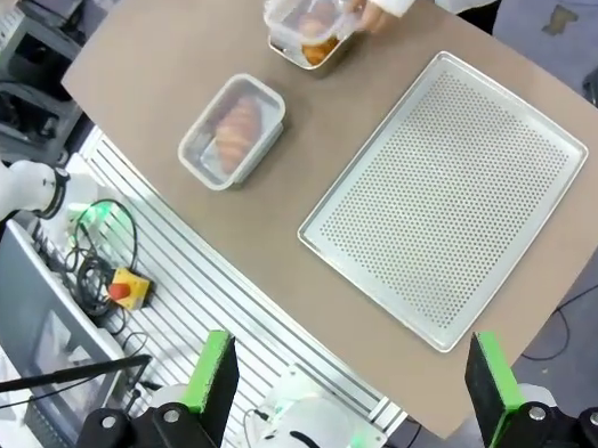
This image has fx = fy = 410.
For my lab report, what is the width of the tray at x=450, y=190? Around 12.2 in.
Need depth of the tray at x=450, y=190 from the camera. Around 25.3 in.
